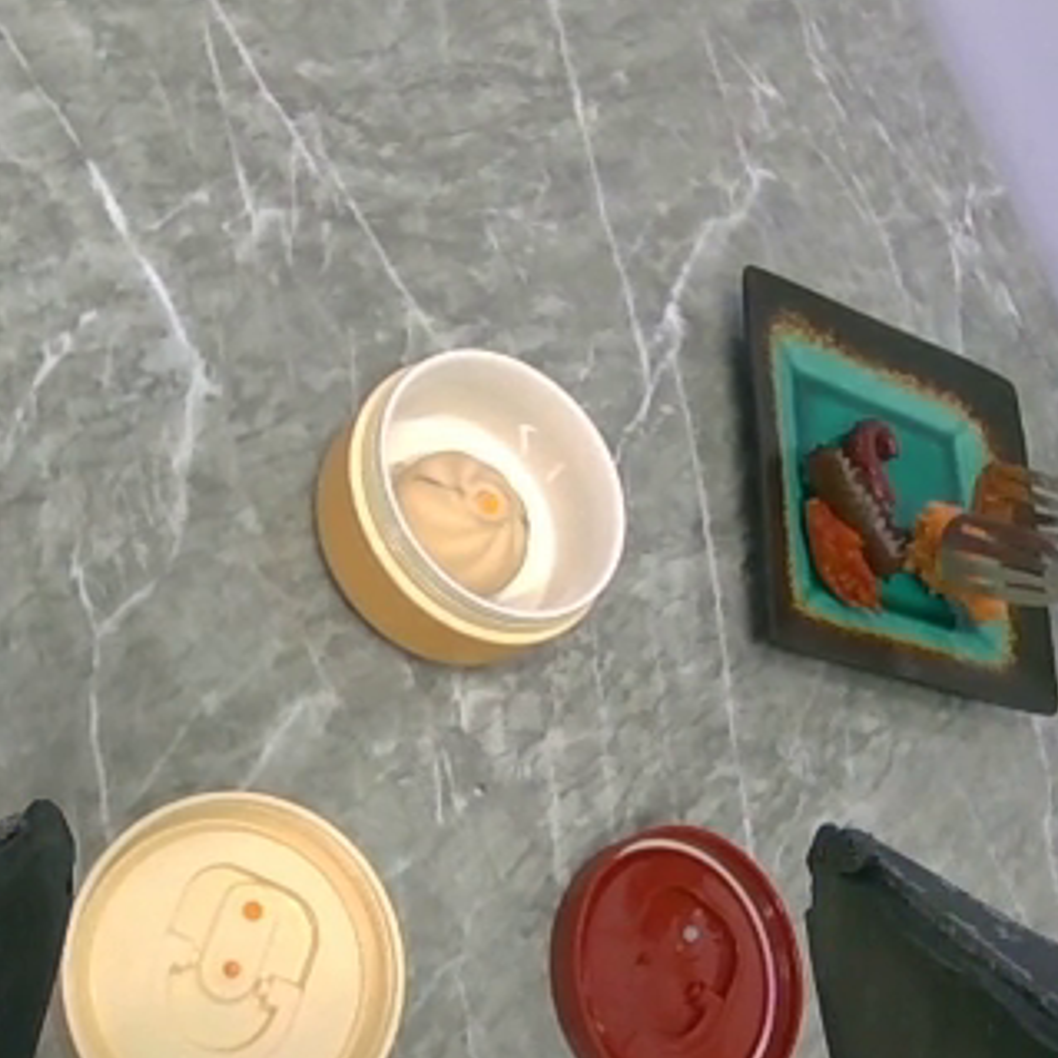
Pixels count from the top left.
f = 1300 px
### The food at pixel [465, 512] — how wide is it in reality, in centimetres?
5.8 cm

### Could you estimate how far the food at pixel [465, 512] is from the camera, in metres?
0.486 m

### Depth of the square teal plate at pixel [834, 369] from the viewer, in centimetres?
68.3 cm

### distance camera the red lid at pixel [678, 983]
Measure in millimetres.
529 mm

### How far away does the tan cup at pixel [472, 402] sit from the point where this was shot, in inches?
20.2 in

